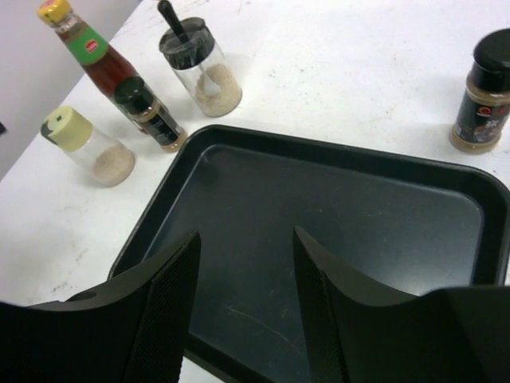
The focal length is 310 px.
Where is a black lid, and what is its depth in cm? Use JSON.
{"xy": [185, 52], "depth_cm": 34.6}
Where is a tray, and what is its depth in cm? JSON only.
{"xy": [420, 223], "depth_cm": 28.0}
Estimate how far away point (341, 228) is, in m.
0.302
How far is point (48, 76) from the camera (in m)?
0.633
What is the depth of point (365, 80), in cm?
37.8
